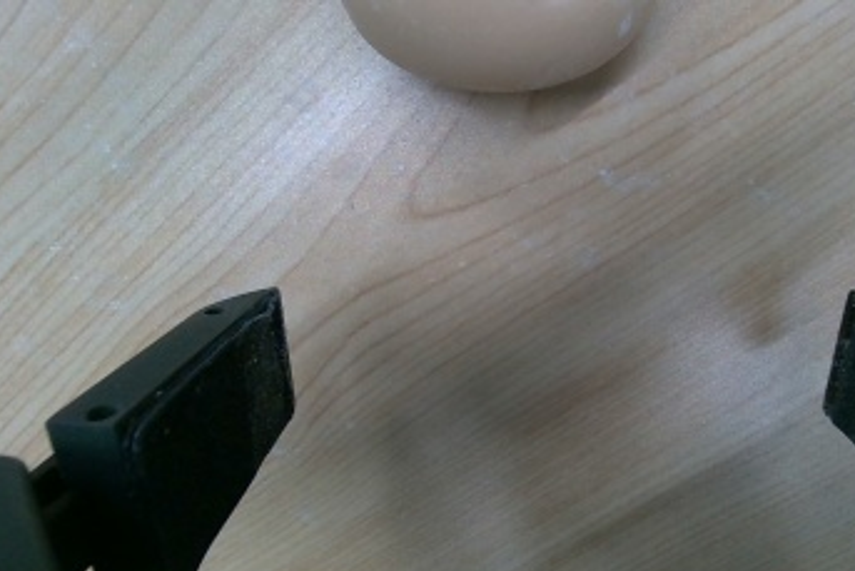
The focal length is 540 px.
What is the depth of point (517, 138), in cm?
10.2
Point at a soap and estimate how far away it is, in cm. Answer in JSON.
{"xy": [502, 38], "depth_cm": 7.8}
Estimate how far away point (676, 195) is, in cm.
10.3
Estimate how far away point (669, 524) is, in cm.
12.1
